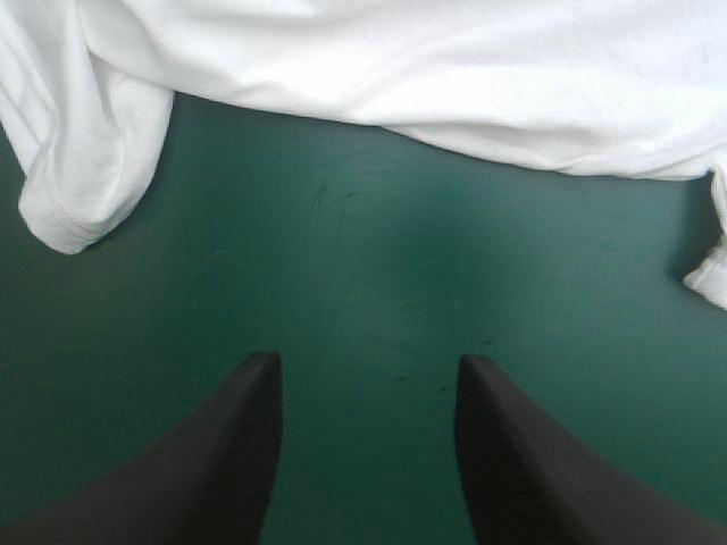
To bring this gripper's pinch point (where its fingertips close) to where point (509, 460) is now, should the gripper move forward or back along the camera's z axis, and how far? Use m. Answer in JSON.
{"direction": "back", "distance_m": 0.037}

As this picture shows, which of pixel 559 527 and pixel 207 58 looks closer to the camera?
pixel 559 527

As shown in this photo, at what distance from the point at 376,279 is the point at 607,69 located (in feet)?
0.432

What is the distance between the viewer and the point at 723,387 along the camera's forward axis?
0.804ft

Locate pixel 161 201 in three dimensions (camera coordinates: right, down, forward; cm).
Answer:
(-9.7, -2.2, 27.2)

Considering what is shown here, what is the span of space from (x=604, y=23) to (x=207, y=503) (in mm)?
226

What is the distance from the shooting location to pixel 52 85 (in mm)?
258

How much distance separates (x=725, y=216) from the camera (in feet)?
0.769

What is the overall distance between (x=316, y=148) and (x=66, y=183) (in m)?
0.111

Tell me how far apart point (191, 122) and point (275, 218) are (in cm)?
6.0

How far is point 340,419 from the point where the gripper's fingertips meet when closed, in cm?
16.0

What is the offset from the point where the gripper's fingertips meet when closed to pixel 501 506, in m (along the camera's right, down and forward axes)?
(0.021, 0.009, -0.033)

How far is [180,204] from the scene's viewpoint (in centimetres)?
27.1

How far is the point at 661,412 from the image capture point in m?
0.250

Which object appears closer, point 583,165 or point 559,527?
point 559,527

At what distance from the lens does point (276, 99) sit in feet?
0.820

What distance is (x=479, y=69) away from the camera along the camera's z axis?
23.1cm

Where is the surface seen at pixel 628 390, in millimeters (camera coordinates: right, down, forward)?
(118, 64, 251)

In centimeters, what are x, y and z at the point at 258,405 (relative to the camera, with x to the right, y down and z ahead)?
(-1.8, 2.8, 9.9)

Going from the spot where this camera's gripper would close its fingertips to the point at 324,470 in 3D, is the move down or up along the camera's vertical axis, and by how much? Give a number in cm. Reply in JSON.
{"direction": "down", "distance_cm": 7.8}

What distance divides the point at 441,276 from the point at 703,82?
0.438 feet

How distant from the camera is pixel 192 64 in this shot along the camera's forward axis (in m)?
0.238

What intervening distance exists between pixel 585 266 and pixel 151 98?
201 mm

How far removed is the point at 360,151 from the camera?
0.256 meters

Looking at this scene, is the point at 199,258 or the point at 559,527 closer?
the point at 559,527
